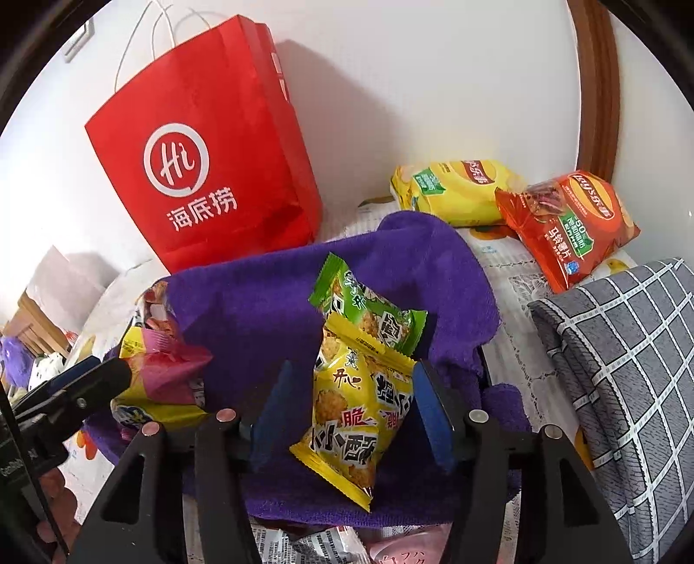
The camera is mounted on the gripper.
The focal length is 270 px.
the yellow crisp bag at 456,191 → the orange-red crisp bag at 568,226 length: 12.4 centimeters
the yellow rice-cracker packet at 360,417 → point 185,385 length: 12.0 centimeters
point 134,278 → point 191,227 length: 25.9 centimeters
